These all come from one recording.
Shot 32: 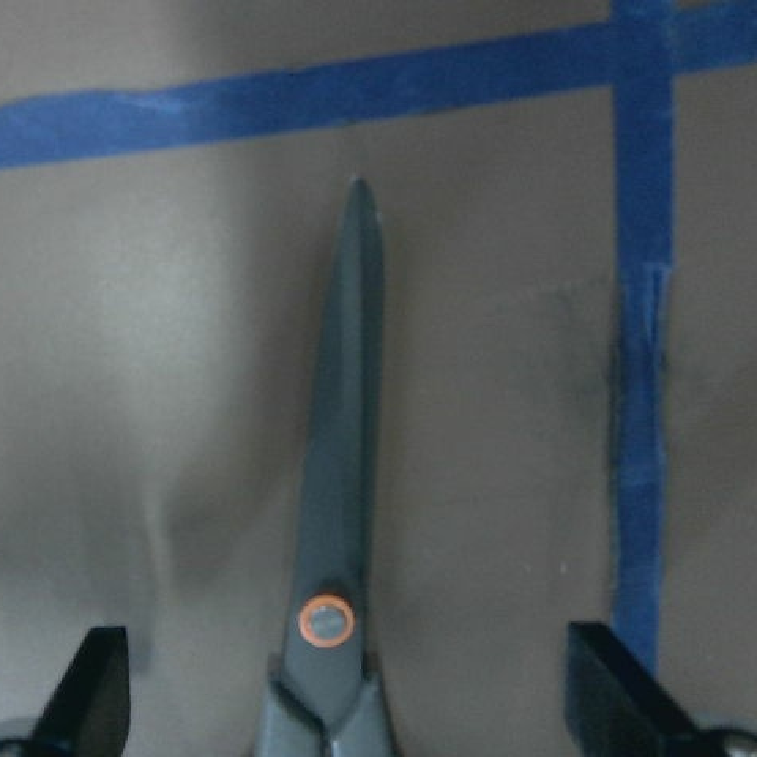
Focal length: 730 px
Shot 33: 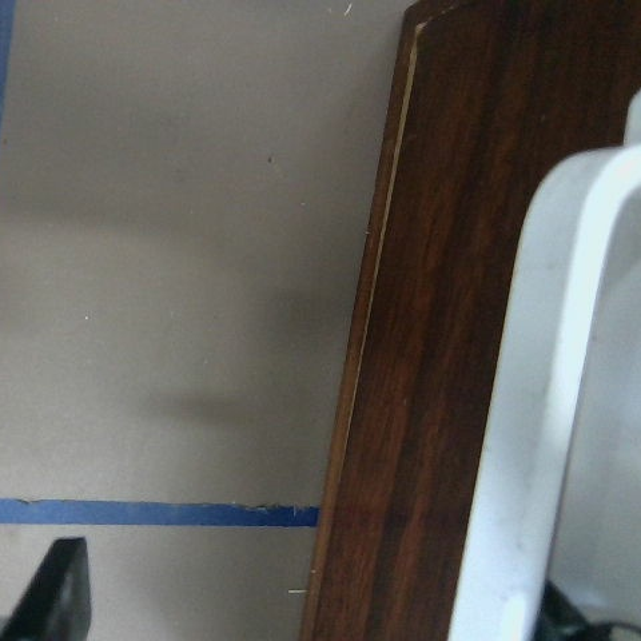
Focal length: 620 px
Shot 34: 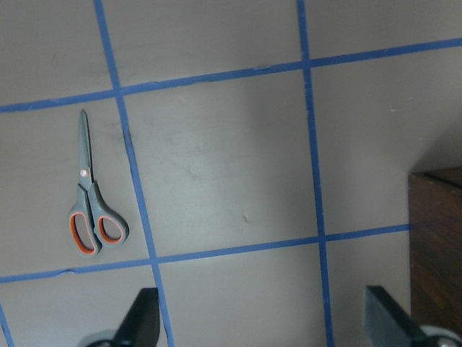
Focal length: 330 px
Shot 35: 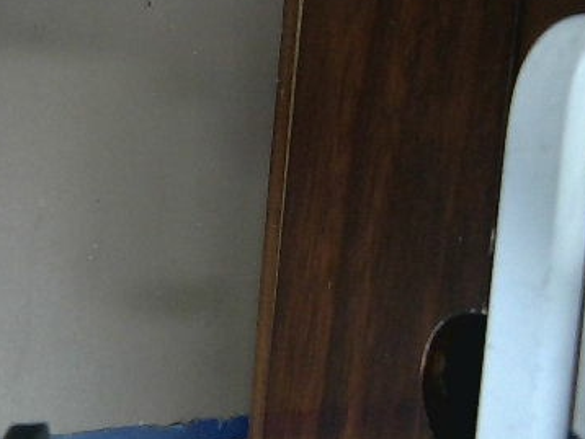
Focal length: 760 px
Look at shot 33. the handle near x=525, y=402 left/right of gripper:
right
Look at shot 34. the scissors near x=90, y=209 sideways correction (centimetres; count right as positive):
-20.9
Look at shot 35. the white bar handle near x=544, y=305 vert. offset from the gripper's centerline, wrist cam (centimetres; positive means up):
+3.8
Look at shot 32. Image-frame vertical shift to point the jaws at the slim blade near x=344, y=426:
up
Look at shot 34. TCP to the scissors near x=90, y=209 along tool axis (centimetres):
29.9
